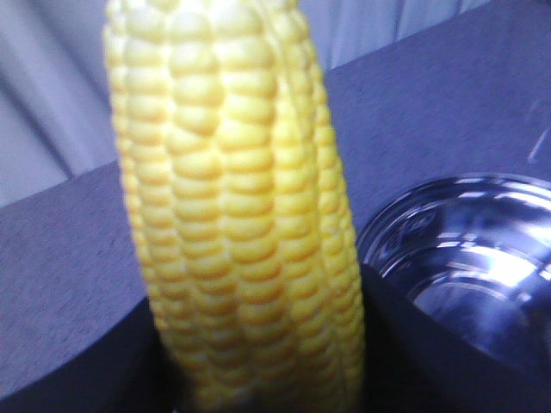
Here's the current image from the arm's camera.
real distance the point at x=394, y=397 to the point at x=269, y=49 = 70 millimetres.
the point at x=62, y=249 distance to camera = 509 millimetres.
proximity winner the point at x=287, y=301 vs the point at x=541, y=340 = The point at x=287, y=301.
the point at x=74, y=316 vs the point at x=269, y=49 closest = The point at x=269, y=49.
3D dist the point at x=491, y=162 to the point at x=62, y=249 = 534 millimetres.
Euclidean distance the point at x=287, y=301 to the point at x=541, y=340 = 389 millimetres.
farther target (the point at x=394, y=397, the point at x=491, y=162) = The point at x=491, y=162.
